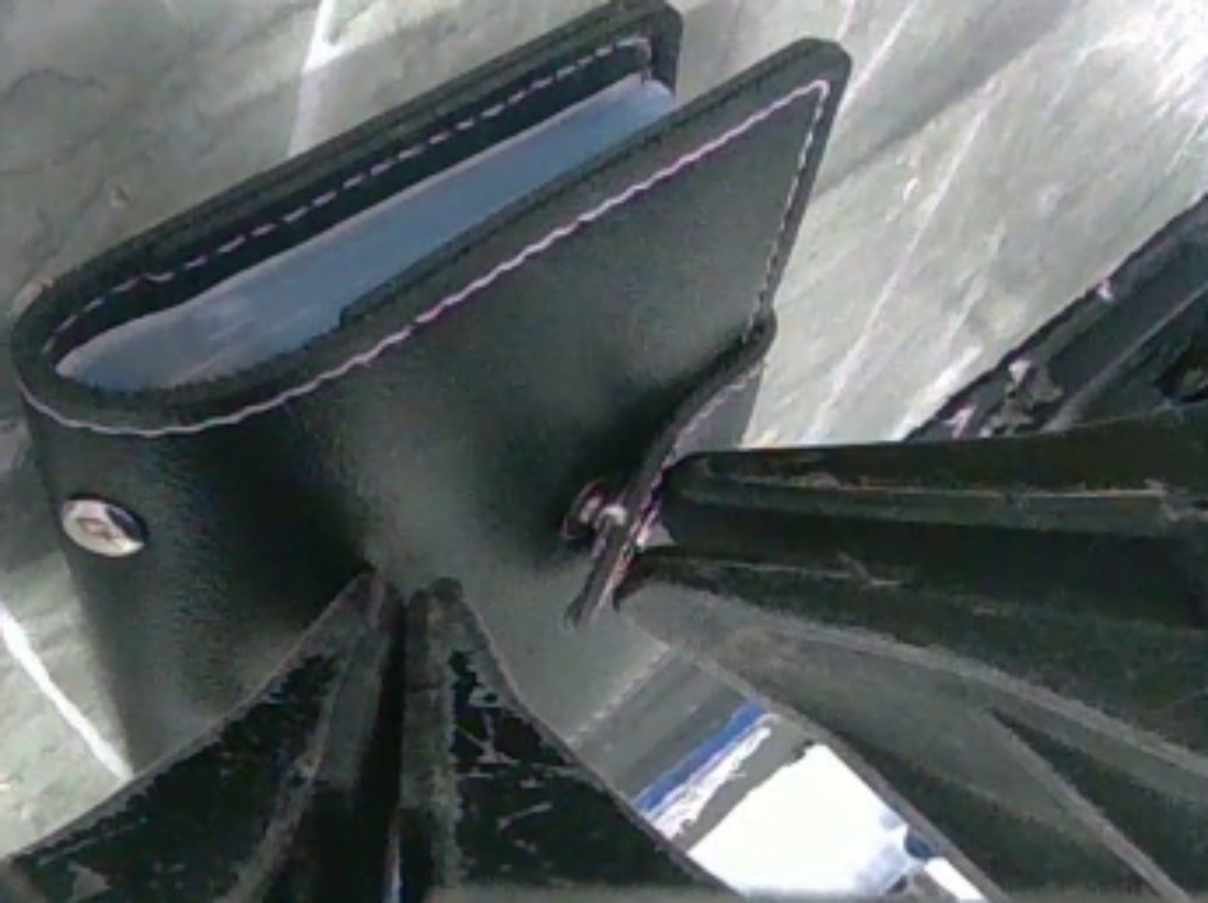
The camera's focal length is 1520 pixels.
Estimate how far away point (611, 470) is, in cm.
15.8
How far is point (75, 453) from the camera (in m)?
0.112
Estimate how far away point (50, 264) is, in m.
0.113
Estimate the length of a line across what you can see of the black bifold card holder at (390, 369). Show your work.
True size ≈ 7.4 cm
Opposite edges: (87, 613), (774, 280)
Size in pixels = √((774 - 87)² + (613 - 280)²) = 763 px
